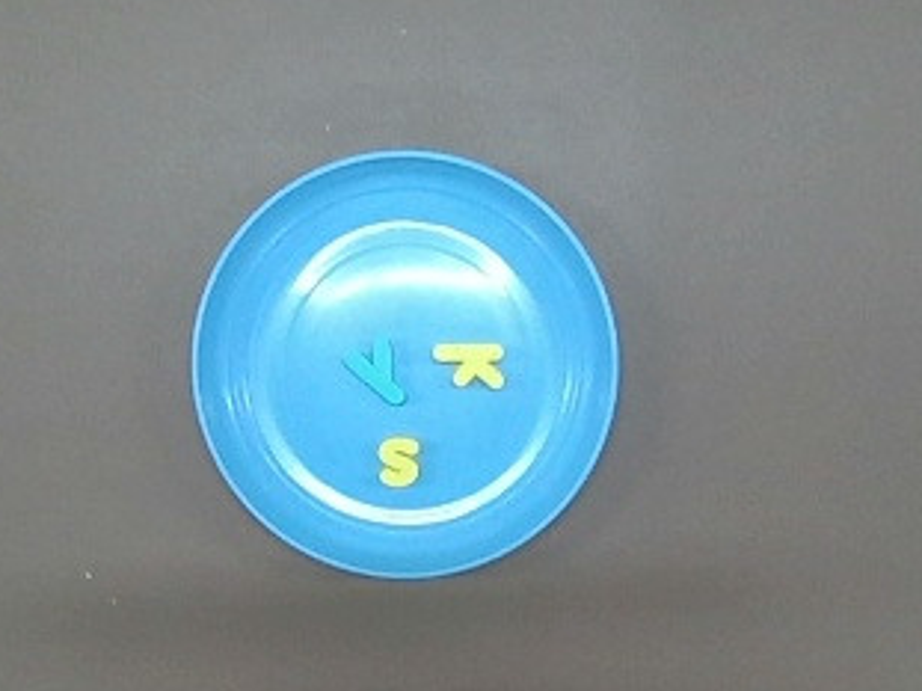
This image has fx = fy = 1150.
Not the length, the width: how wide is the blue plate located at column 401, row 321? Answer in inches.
7.8

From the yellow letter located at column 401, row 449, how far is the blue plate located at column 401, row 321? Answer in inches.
2.4

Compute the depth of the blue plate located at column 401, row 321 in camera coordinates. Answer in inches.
21.5

